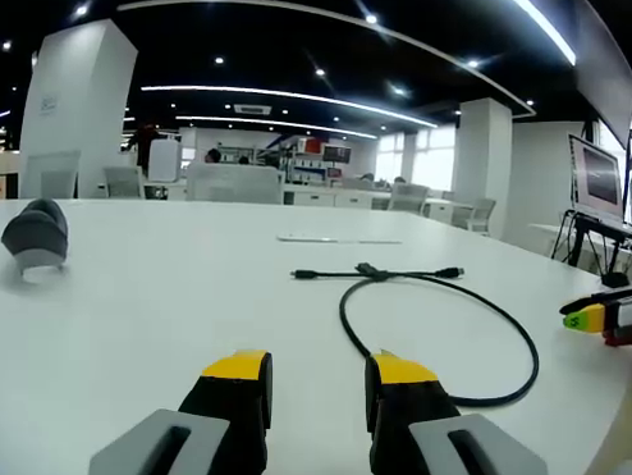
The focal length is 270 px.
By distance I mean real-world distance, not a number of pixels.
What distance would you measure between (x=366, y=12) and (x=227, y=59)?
2502mm

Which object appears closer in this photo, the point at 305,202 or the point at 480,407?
the point at 480,407

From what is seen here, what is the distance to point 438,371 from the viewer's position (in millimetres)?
186

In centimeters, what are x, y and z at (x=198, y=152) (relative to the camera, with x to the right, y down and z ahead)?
(-265.6, -189.1, 549.0)

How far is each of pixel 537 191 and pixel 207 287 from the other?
5742mm

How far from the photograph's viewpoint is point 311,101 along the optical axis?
528.7 cm

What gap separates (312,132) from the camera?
585.8 centimetres

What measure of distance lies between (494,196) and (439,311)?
4.54 m

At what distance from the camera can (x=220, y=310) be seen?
26.0cm

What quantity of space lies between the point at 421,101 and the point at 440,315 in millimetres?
5665

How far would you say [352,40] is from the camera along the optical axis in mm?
2961

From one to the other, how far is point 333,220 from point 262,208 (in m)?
0.30

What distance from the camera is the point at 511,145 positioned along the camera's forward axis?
3.64 metres

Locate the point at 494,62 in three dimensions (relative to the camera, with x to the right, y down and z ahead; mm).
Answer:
(2465, -2343, 2482)

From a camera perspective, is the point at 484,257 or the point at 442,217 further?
the point at 442,217

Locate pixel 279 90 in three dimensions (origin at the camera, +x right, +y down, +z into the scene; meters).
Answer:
(-0.718, -2.904, 4.742)

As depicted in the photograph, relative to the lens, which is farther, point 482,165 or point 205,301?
point 482,165

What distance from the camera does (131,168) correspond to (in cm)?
200.4

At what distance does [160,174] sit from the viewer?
2.16m

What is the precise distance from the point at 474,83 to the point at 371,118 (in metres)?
2.85

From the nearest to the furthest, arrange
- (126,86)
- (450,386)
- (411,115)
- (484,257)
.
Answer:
(450,386)
(484,257)
(126,86)
(411,115)

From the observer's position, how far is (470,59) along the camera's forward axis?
2.65 meters

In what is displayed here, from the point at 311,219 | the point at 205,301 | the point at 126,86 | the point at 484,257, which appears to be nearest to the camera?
the point at 205,301
